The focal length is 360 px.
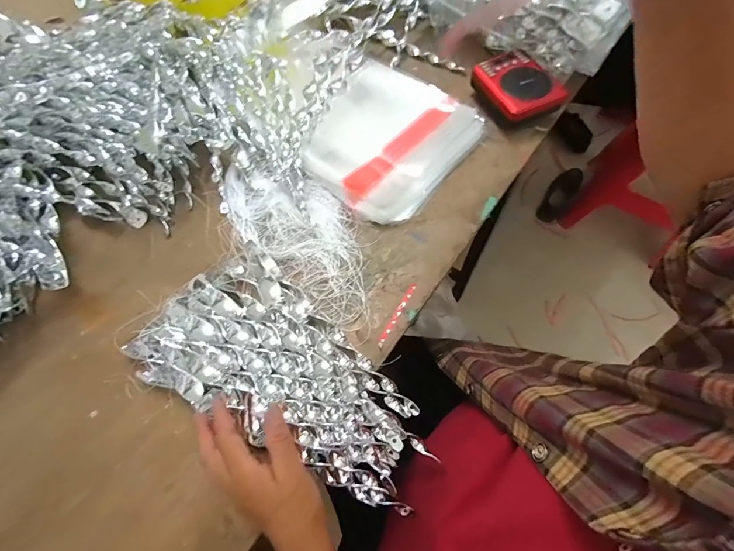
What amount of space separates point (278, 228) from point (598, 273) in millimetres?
1161

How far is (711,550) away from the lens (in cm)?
13.4

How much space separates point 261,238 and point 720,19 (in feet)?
1.50

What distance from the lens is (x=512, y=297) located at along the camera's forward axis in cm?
125.6

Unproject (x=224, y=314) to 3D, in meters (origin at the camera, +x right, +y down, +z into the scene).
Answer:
(-0.167, 0.045, 0.415)

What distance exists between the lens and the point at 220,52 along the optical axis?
60.0cm

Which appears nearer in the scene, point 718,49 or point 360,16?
point 718,49

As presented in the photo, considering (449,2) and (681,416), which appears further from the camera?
(449,2)

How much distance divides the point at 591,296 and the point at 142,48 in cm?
134.1

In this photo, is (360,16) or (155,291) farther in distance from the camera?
(360,16)

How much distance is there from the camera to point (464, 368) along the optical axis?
429mm

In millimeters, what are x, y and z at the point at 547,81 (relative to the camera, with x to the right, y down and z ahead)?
(258, -278, 509)

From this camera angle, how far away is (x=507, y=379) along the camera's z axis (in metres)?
0.35

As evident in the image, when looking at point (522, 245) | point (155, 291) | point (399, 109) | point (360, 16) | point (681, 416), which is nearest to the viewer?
point (681, 416)

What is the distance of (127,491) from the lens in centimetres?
36.6

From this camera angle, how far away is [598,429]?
237mm

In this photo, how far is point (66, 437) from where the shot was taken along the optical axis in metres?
0.38

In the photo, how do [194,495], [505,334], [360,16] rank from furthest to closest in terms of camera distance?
[505,334], [360,16], [194,495]

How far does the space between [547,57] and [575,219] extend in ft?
3.46

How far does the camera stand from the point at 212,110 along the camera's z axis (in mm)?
561

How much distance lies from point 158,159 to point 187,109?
0.09 meters

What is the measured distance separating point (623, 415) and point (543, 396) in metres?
0.06

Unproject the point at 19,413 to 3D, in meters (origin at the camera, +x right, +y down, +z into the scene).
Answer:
(-0.395, 0.156, 0.404)
